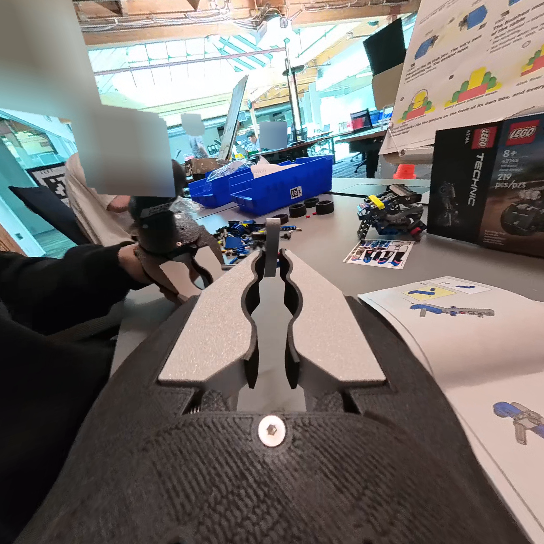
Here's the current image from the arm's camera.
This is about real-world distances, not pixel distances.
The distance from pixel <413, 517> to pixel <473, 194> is 34.9 cm.
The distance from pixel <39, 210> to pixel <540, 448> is 143.0 cm.
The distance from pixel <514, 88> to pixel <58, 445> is 63.0 cm.
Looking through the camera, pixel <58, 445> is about 18.4 cm away.
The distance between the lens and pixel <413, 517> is 3.9 cm.
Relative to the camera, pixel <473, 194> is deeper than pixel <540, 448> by 15.6 cm.
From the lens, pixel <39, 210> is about 95.1 cm away.
